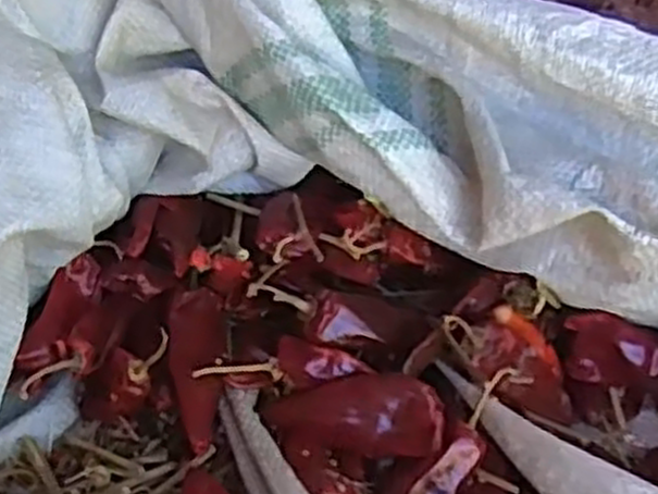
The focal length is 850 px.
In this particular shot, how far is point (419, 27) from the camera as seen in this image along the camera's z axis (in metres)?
0.462

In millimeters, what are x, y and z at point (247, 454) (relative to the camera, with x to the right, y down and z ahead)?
(-40, 96, 414)

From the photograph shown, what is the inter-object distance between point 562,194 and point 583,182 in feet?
0.075

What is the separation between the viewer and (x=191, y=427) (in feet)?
1.384

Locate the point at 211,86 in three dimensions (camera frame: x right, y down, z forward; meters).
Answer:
(-0.063, -0.086, 0.447)

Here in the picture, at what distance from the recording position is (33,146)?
0.365 meters

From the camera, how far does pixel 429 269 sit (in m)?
0.498

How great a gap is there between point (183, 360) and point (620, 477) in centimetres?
20.4

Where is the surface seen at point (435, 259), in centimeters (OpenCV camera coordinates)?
(5.6, 0.5, 49.9)

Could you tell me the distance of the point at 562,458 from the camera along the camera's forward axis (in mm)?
427

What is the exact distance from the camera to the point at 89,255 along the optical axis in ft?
1.461

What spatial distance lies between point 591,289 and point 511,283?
4.8 centimetres

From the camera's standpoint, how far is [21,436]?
0.416 metres

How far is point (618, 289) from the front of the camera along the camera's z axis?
44.3cm

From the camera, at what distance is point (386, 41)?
0.460 meters
